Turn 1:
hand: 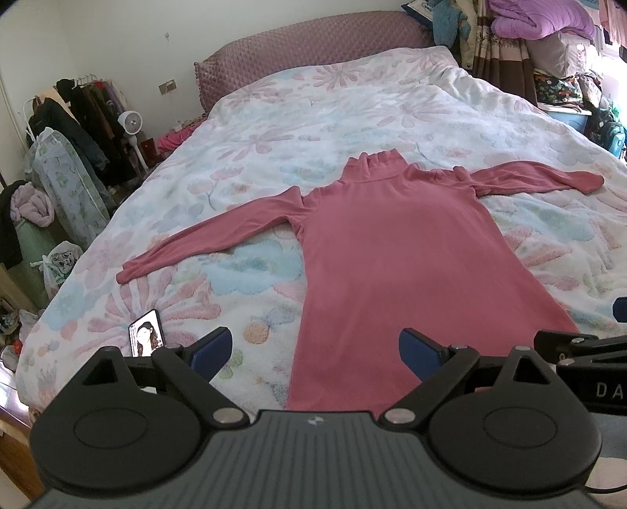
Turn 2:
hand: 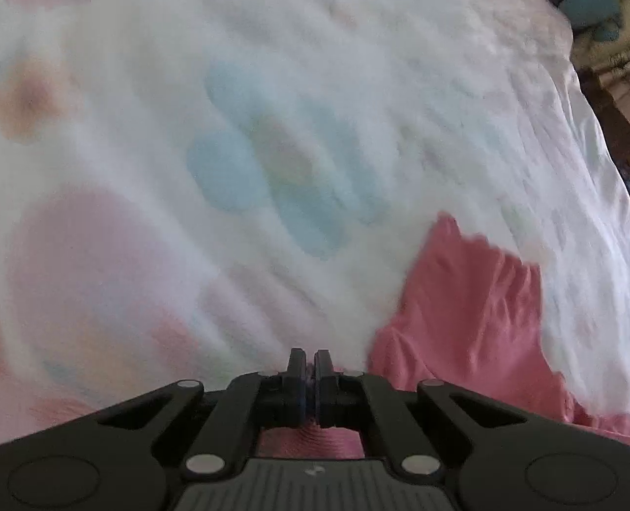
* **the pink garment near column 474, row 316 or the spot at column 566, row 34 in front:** The pink garment near column 474, row 316
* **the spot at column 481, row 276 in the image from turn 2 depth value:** 27.0 cm
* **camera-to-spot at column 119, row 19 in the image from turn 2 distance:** 21.9 cm
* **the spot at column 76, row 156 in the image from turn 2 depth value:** 16.4 cm
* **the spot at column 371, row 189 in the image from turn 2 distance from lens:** 27.3 cm
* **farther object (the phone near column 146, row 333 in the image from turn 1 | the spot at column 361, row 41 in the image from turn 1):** The spot at column 361, row 41 in the image from turn 1
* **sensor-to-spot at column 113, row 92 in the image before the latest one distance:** 178.2 cm
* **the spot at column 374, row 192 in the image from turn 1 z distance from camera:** 59.5 cm
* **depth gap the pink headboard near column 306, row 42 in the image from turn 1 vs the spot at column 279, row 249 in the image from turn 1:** 115.1 cm
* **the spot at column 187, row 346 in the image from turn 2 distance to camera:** 15.4 cm
